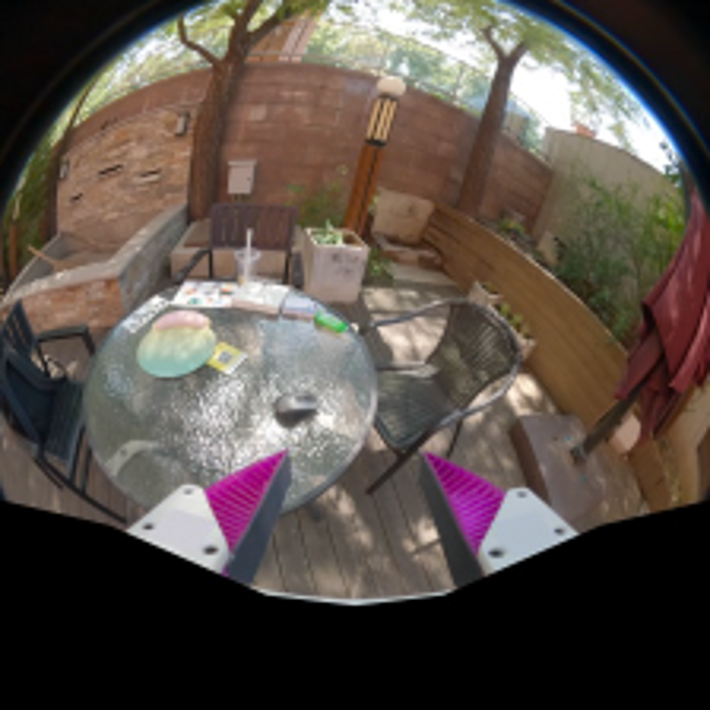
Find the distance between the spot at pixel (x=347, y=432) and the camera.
0.55 meters.
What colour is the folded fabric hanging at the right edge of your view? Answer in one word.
Red
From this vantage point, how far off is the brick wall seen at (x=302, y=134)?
2.56 meters.
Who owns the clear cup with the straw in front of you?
I can't tell from the photo who owns the cup.
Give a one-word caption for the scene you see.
Patio
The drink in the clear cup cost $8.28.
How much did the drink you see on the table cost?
The drink cost $8.28.
